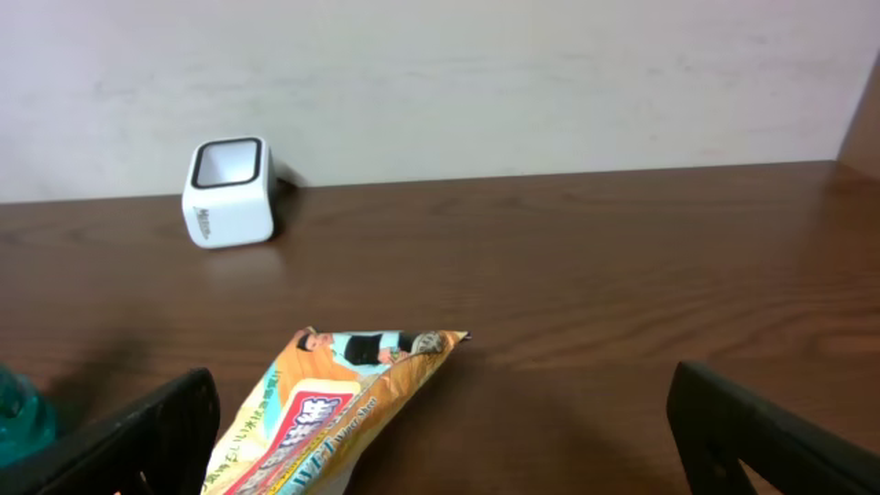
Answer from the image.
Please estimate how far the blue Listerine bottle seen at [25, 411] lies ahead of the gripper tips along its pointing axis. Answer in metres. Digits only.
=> 0.122
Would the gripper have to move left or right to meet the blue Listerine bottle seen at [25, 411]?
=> left
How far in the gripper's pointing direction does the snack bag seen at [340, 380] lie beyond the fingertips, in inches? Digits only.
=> 5.0
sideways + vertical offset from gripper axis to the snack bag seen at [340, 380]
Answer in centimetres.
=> 5.5 left, then 10.3 down
